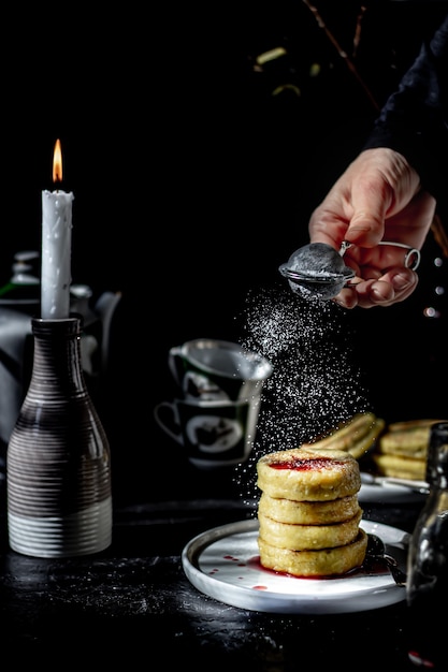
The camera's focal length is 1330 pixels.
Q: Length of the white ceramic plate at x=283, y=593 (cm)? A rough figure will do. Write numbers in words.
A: Sixteen centimetres.
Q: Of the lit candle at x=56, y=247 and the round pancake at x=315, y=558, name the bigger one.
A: The lit candle.
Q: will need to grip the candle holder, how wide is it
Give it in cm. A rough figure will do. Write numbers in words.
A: Eight centimetres.
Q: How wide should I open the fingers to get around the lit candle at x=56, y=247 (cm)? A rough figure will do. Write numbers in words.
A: Two centimetres.
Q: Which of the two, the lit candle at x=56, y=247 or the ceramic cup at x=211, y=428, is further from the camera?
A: The ceramic cup.
